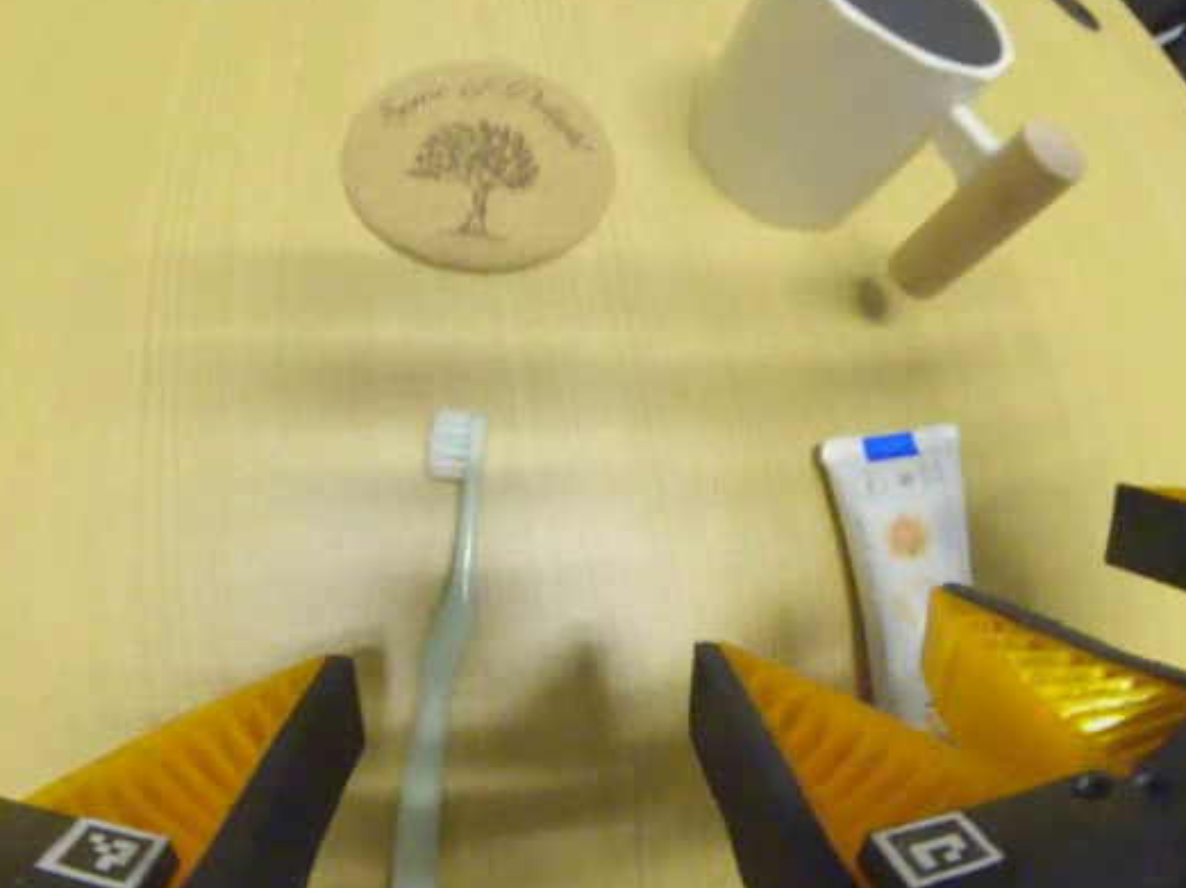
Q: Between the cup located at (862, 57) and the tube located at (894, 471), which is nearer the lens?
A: cup
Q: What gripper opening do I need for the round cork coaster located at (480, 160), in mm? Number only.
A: 87
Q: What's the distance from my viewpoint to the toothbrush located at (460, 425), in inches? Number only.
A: 7.6
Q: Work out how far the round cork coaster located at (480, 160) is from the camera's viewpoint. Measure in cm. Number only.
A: 22.0
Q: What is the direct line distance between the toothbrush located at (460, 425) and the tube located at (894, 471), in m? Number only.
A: 0.132
